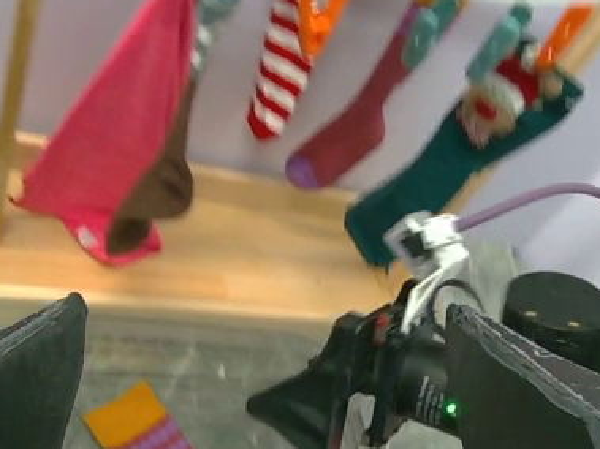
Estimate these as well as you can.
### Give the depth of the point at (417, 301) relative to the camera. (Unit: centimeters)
39.1 centimeters or so.

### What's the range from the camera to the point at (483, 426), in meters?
Depth: 0.119 meters.

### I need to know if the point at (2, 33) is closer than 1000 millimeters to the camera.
Yes.

